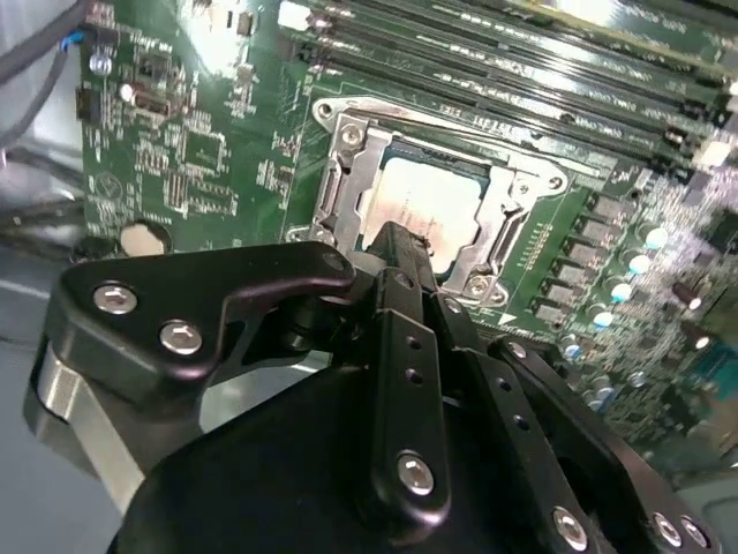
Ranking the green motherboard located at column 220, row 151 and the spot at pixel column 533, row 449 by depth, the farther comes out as the green motherboard located at column 220, row 151.
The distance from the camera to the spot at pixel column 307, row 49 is 6.1 inches.
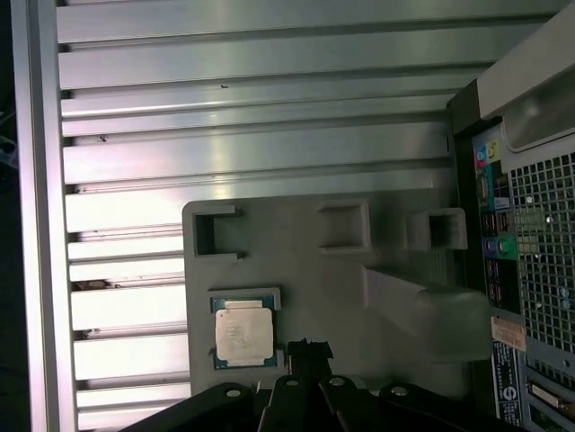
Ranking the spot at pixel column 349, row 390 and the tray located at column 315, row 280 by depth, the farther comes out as the tray located at column 315, row 280.
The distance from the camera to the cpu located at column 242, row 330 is 10.5 inches.
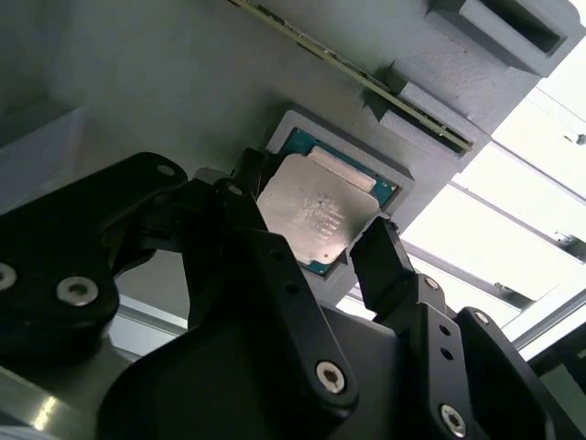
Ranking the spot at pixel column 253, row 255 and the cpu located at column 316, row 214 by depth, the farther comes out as the cpu located at column 316, row 214.
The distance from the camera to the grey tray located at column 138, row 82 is 5.3 inches.
